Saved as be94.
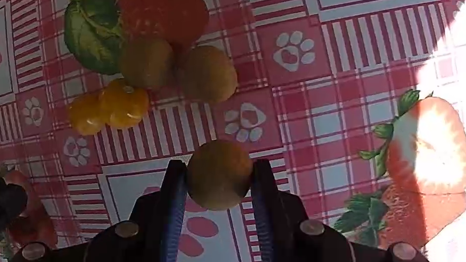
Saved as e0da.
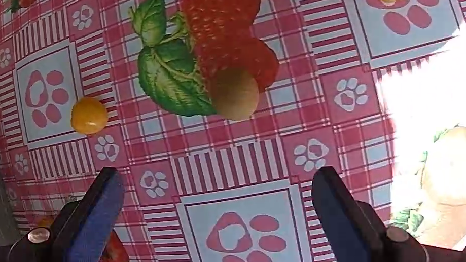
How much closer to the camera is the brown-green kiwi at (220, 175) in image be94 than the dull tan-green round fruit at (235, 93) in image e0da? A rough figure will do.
5 centimetres
